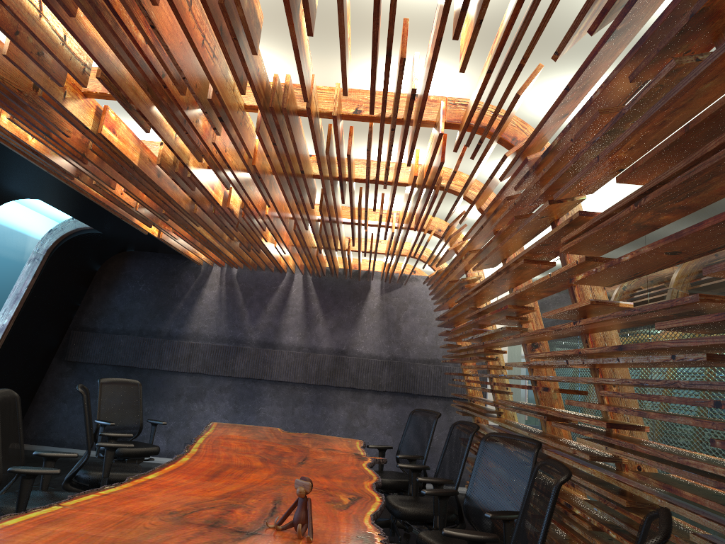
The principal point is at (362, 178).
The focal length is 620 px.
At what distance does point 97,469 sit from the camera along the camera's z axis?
5.15 m

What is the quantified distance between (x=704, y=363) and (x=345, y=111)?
2.43m

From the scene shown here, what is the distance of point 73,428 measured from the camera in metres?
9.23

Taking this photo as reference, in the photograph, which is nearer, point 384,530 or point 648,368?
point 648,368

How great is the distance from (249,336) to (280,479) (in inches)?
222

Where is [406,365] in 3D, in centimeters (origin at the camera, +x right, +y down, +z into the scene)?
(67, 286, 949)

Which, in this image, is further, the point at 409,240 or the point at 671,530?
the point at 409,240

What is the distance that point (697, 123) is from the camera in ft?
6.05

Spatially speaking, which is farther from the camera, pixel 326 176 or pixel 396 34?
pixel 326 176

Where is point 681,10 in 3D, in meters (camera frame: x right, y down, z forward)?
(0.98, -0.52, 1.90)

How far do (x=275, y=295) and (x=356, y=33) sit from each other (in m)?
6.68

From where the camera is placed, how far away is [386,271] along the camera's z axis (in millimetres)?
8933

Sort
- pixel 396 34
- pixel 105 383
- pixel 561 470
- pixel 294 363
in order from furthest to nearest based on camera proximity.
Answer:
pixel 294 363 → pixel 105 383 → pixel 396 34 → pixel 561 470

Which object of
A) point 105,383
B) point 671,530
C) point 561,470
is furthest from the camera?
point 105,383

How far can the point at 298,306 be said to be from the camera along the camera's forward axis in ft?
32.0

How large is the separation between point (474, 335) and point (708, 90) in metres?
4.79

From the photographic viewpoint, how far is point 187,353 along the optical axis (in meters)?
9.53

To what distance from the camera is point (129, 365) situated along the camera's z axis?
9.48 metres

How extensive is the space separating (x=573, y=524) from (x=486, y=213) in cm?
204

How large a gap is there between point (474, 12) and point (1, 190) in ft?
19.2

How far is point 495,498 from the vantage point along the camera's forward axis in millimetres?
4231

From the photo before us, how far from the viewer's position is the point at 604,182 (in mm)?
2979

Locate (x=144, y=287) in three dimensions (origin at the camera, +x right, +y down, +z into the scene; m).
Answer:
(-3.46, 1.72, 9.85)
